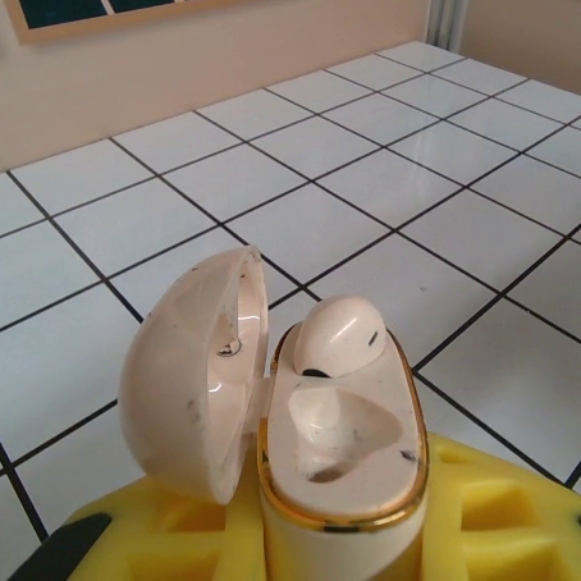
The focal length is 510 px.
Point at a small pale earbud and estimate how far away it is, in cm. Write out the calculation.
Position in the image: (343, 334)
Edge pixels: (298, 336), (385, 336)
Span in the image = 385 - 298 = 87 px
Actual span ≈ 1.5 cm
Distance = focal length * actual span / span in the image = 510 * 1.5 / 87 = 8.8 cm
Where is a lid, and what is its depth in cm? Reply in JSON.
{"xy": [192, 388], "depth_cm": 6.6}
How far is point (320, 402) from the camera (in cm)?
7.7
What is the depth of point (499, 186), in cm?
46.8
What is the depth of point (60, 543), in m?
0.06
